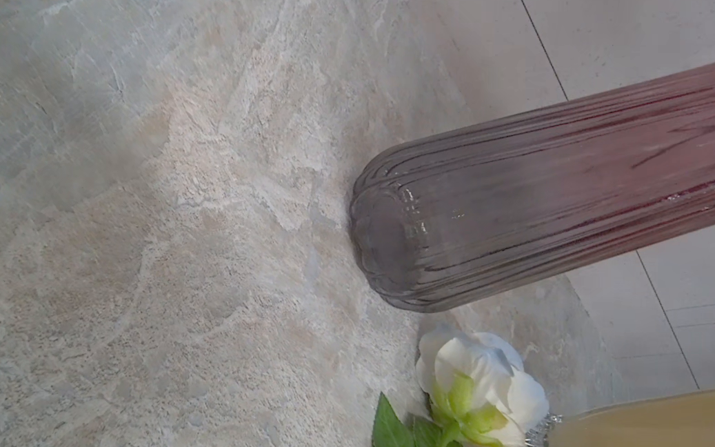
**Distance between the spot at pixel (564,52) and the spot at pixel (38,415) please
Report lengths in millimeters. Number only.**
543

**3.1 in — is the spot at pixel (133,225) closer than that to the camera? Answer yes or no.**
No

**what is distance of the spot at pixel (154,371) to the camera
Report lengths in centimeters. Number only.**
16.8

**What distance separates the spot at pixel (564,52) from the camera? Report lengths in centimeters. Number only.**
53.2

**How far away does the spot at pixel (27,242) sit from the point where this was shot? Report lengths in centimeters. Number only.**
14.0

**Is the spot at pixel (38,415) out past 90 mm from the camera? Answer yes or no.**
Yes

